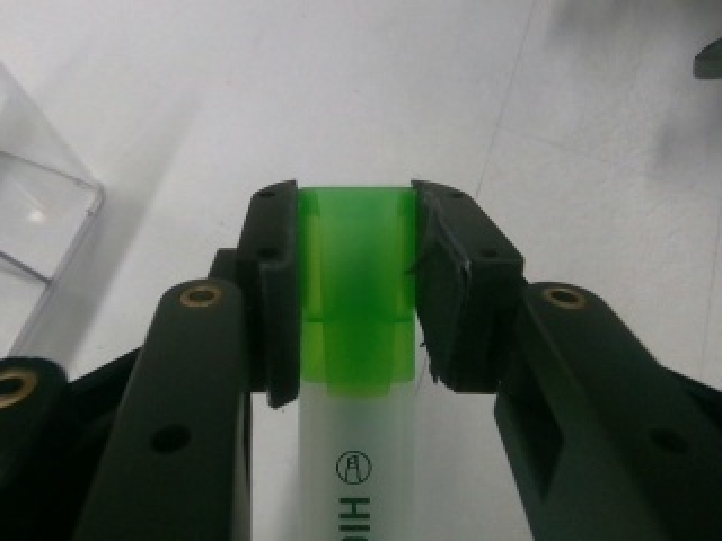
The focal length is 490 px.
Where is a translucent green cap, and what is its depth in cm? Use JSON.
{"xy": [357, 219], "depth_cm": 10.3}
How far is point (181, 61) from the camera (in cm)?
20.9
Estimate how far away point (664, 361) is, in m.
0.17
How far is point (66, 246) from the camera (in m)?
0.18
